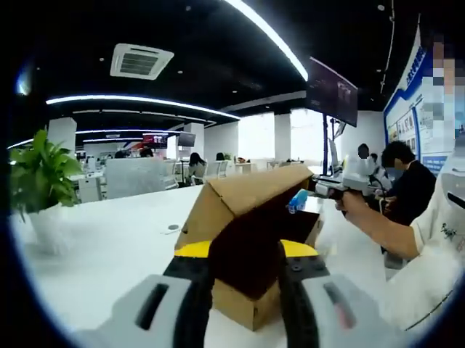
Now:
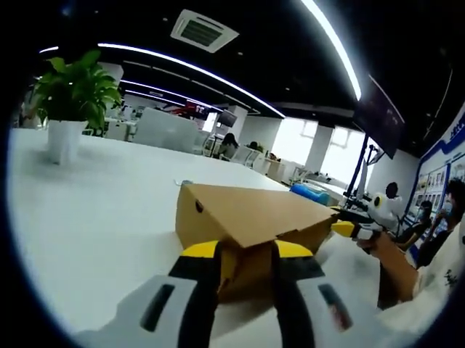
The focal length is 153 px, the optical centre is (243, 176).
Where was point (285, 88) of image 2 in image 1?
[233, 92]
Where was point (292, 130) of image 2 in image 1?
[251, 128]
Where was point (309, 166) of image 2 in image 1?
[279, 156]
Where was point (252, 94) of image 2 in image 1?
[203, 107]
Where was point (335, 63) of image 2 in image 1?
[274, 52]
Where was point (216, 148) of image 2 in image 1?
[185, 171]
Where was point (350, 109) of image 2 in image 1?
[301, 90]
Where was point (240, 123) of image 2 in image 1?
[201, 139]
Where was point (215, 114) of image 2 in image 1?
[174, 138]
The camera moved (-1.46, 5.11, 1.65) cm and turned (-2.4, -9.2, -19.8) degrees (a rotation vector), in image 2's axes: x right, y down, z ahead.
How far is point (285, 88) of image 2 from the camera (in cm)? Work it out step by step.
Same point in image 1: (233, 92)
Lens distortion: too large to triangulate
Depth ≈ 356.3 cm
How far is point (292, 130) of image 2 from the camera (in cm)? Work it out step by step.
Same point in image 1: (251, 128)
Lens distortion: small
With the camera's turn undone = (251, 128) rotated by (2.4, 9.2, 19.8) degrees = (294, 130)
Parallax in x = 294 - 292 = 2 px, too small to triangulate
Depth ≈ 523.9 cm
